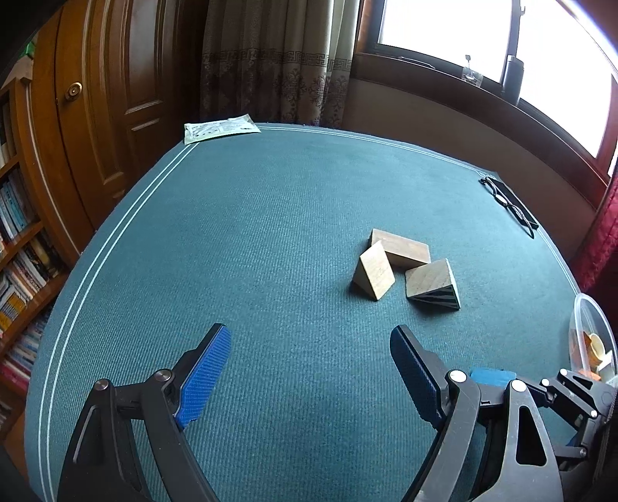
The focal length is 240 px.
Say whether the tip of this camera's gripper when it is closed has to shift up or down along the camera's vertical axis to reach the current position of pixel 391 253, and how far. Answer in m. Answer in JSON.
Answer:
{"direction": "up", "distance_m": 0.042}

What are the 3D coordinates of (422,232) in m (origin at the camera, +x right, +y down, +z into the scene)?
(0.129, -0.034, 0.248)

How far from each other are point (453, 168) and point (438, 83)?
0.391 meters

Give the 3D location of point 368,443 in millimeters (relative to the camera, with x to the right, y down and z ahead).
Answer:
(35, 109, 108)

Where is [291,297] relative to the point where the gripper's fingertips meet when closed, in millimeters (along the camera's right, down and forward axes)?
(-13, -9, 44)

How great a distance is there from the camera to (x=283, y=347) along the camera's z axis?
0.148 metres

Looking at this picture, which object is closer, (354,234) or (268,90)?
(354,234)

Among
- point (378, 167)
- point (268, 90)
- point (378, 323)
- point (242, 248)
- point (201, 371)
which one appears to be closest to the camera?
point (201, 371)

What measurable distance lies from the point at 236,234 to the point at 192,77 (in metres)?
1.045

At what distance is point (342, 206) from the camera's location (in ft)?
0.854

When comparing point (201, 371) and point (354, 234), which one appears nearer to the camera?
point (201, 371)

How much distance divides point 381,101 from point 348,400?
0.879m

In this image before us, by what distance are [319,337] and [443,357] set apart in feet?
0.321

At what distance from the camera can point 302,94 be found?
0.686 metres

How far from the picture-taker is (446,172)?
393 mm

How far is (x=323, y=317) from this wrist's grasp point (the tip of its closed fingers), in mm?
37

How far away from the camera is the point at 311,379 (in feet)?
0.442

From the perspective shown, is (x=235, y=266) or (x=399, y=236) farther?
(x=399, y=236)

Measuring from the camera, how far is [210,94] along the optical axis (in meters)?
0.716

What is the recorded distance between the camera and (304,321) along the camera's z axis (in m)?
0.162

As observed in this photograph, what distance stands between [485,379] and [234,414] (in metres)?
0.185

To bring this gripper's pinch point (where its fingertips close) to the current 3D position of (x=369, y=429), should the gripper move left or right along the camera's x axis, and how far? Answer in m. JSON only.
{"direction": "right", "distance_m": 0.037}

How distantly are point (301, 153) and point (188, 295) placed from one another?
27.9cm

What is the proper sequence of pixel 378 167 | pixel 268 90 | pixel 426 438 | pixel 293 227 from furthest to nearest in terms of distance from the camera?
pixel 268 90
pixel 378 167
pixel 293 227
pixel 426 438

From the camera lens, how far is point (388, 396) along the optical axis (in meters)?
0.130

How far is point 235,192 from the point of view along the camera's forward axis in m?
0.256

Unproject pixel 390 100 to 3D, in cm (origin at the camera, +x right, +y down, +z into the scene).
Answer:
(28.2, -56.0, 65.2)
